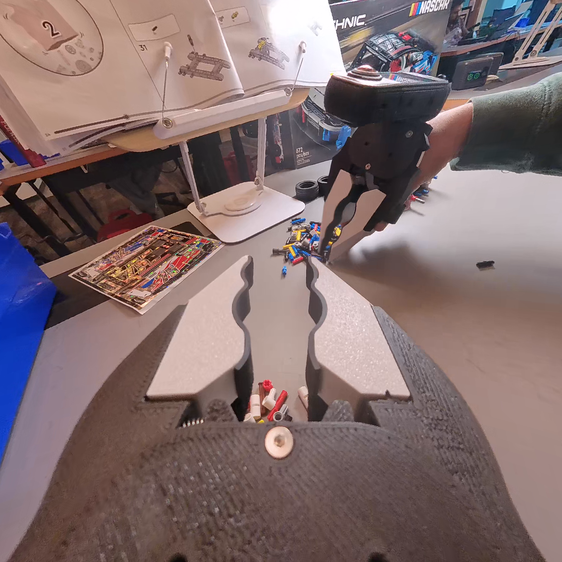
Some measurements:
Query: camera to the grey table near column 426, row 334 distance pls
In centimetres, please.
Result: 21.4 cm.
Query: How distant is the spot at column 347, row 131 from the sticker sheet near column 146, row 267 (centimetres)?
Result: 54.2 cm.
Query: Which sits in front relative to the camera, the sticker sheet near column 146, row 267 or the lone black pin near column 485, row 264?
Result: The lone black pin.
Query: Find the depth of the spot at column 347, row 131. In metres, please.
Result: 0.570 m.
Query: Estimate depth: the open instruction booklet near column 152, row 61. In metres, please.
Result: 0.277 m.
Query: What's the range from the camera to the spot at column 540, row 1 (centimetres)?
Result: 304.8 cm.
